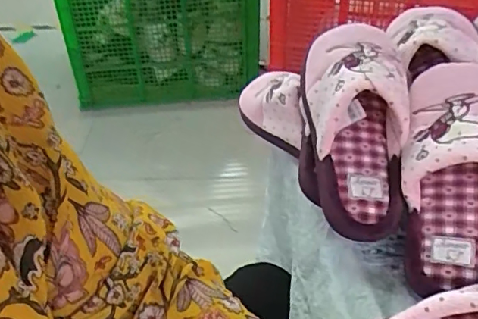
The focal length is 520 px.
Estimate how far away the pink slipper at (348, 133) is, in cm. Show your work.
Edges: (358, 23), (353, 241)
True size across the view ~ 21.6 cm
Size in the image = sqrt((358 - 353)**2 + (241 - 23)**2) = 218 px
Depth = focal length * true size / size in the image = 520 * 21.6 / 218 = 51.5 cm
